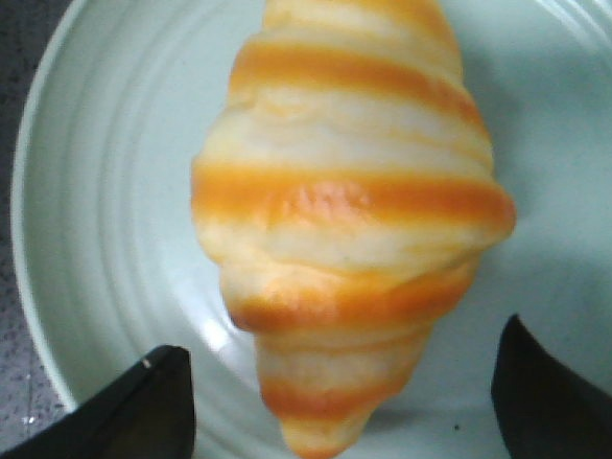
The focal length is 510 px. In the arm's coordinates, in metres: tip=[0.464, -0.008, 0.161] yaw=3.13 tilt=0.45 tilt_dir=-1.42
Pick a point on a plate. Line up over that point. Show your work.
Plate: pixel (566, 75)
Spot straight below the gripper: (344, 375)
Error right in the image ≈ 0.065 m
Error up in the image ≈ 0.081 m
Image right, in the arm's axes = (cos(yaw), sin(yaw)) = (cos(3.13), sin(3.13)) = (-1.000, 0.012)
Image up, in the arm's axes = (-sin(yaw), cos(yaw)) = (-0.012, -1.000)
Move = error right × image right + error up × image up = 0.065 × (-1.000, 0.012) + 0.081 × (-0.012, -1.000) = (-0.066, -0.080) m
New position = tip + move = (0.464, -0.008) + (-0.066, -0.080) = (0.398, -0.088) m
Distance to move = √((-0.066)² + (-0.080)²) = 0.104 m
Lined up before moving (within 0.02 m)? 0.104 ≥ 0.02, so no
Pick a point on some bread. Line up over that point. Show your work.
Bread: pixel (350, 206)
Spot straight below the gripper: (344, 375)
Error right in the image ≈ 0.004 m
Error up in the image ≈ 0.038 m
Image right, in the arm's axes = (cos(yaw), sin(yaw)) = (cos(3.13), sin(3.13)) = (-1.000, 0.012)
Image up, in the arm's axes = (-sin(yaw), cos(yaw)) = (-0.012, -1.000)
Move = error right × image right + error up × image up = 0.004 × (-1.000, 0.012) + 0.038 × (-0.012, -1.000) = (-0.004, -0.038) m
New position = tip + move = (0.464, -0.008) + (-0.004, -0.038) = (0.460, -0.046) m
Distance to move = √((-0.004)² + (-0.038)²) = 0.038 m
Lined up before moving (within 0.02 m)? 0.038 ≥ 0.02, so no
